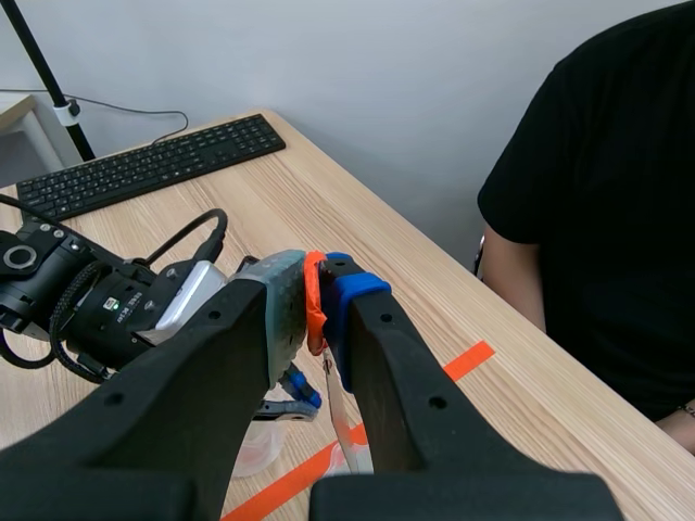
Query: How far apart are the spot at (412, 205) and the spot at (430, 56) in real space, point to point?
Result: 34.2 cm
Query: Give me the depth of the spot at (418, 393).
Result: 6.8 cm
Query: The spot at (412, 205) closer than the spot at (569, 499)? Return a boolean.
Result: false
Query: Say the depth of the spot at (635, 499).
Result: 36.3 cm
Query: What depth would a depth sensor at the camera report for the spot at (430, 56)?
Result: 75.8 cm
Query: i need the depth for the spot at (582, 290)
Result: 57.4 cm
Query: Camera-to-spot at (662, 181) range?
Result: 44.6 cm
